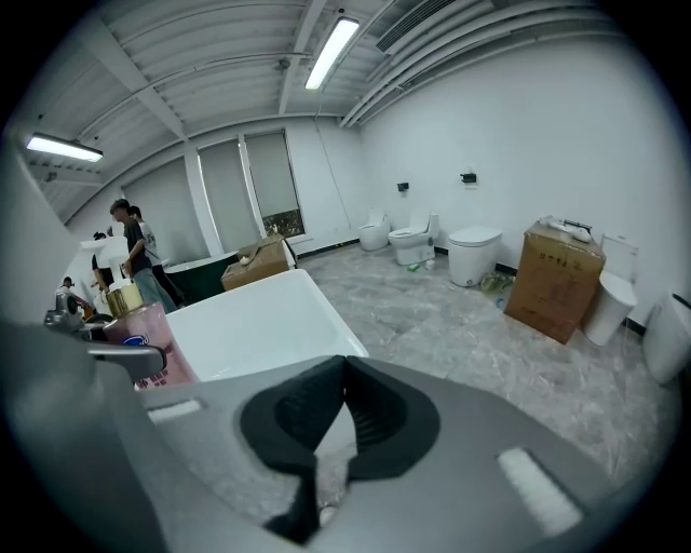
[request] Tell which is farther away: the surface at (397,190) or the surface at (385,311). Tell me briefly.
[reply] I'd go with the surface at (397,190).
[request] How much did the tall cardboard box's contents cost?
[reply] I can't tell what the contents cost from this photo.
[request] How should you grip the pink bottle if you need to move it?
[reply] Gently around its body, keeping it upright
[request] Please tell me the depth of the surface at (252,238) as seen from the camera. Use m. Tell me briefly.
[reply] I'd estimate 2.91 metres.
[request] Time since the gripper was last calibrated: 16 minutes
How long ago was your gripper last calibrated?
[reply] My gripper was last calibrated 16 minutes ago.
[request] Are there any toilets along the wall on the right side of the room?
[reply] Yes, several white toilets stand along that wall.
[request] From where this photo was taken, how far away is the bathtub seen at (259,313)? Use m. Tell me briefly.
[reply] Looks like 0.74 metres.
